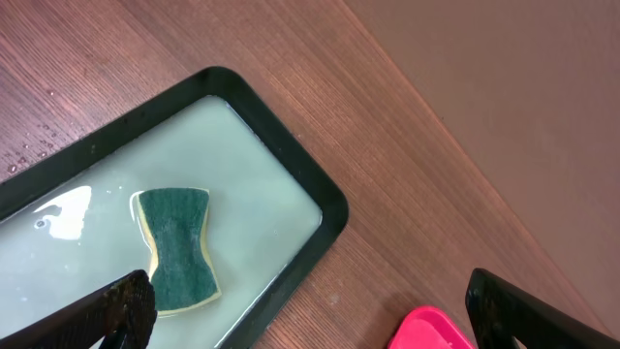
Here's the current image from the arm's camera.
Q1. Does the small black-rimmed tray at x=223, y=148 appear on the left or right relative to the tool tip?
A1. Left

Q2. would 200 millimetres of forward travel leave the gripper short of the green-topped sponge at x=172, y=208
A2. Nope

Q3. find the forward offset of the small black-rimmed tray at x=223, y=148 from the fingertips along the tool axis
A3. 8.1 inches

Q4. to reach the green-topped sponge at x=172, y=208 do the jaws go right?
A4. Nope

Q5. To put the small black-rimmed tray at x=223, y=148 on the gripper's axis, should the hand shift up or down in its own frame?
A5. Down

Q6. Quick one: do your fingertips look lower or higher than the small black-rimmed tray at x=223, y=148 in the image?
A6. Lower

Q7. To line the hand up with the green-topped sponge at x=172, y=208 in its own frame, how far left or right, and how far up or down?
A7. 4.0 inches to the left; 2.1 inches down

